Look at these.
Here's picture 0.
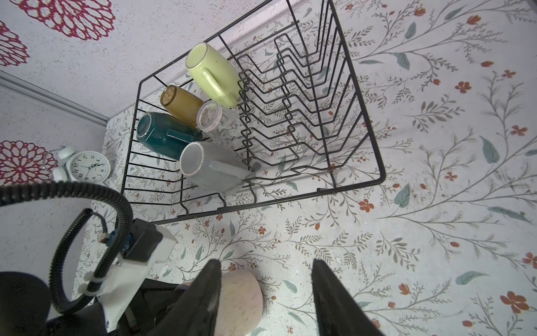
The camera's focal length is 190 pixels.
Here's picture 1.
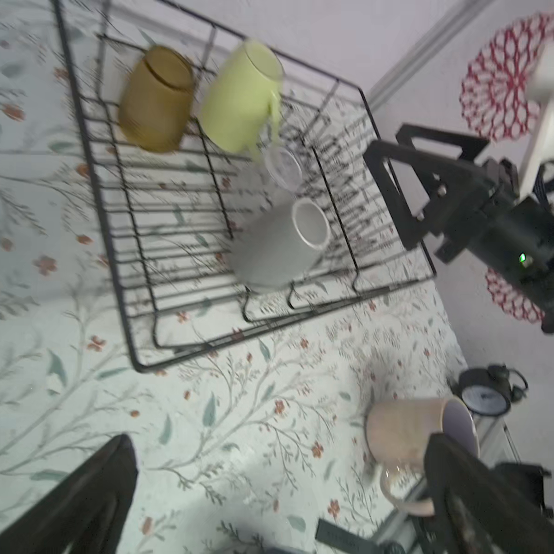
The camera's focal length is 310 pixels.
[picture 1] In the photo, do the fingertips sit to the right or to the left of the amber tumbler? Right
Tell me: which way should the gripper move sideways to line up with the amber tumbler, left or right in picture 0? Left
